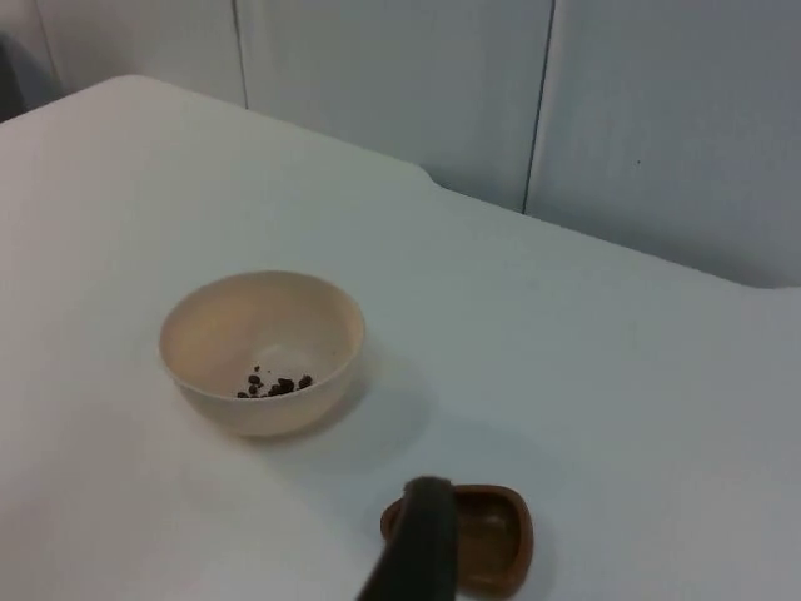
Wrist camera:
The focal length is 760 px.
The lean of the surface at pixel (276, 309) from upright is 15°.
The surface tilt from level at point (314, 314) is 74°.
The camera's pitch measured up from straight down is 52°.
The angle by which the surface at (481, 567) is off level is 30°.
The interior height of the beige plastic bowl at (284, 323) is 6.5 cm.
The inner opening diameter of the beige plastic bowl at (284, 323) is 13.5 cm.
